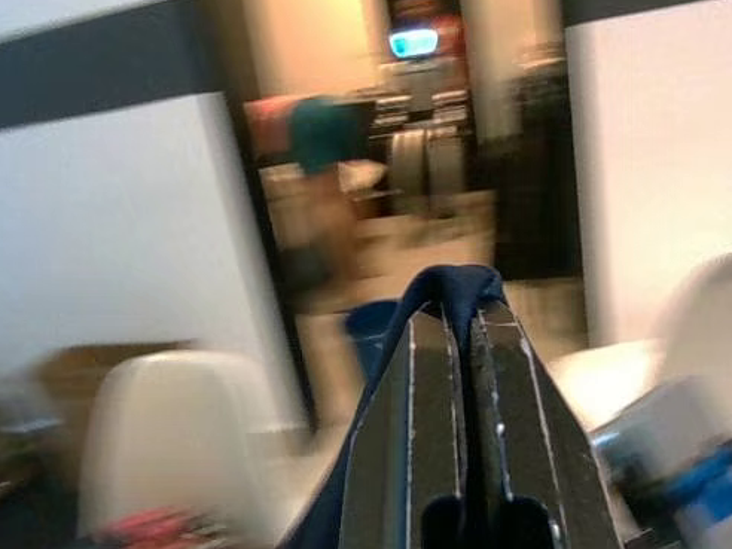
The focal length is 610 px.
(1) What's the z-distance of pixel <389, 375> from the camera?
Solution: About 3.1in.
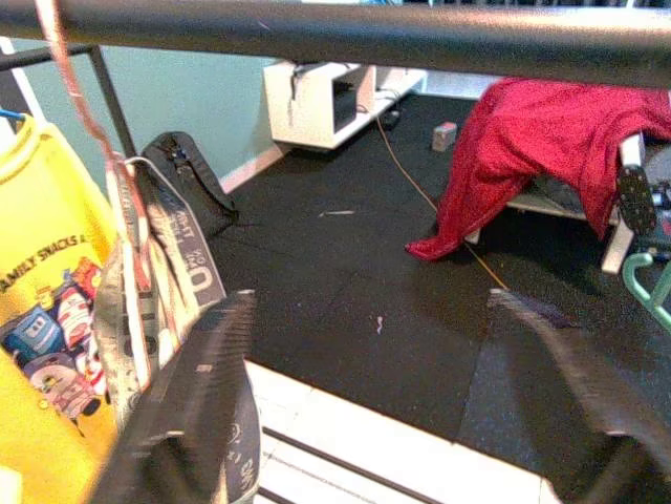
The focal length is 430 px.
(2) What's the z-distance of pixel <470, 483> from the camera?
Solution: About 34.1in.
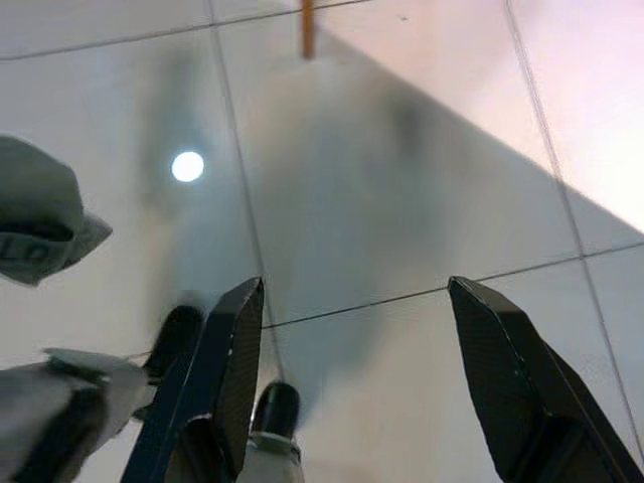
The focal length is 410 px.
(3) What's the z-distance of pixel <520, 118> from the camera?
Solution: About 30.3in.
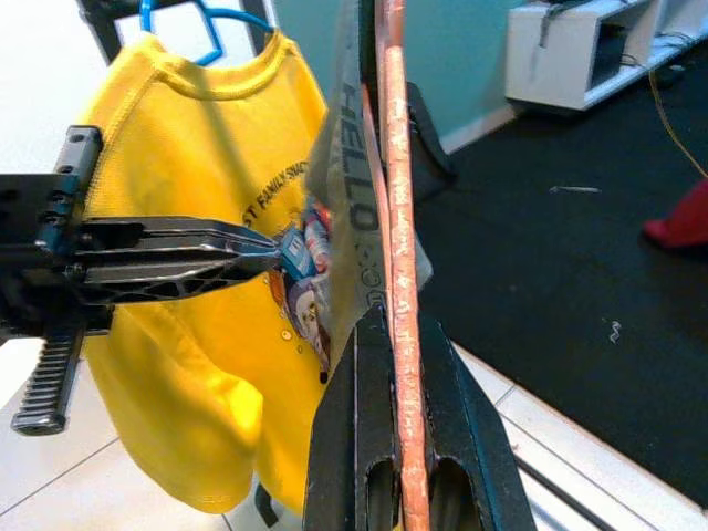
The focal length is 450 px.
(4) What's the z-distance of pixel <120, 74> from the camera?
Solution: About 11.5in.
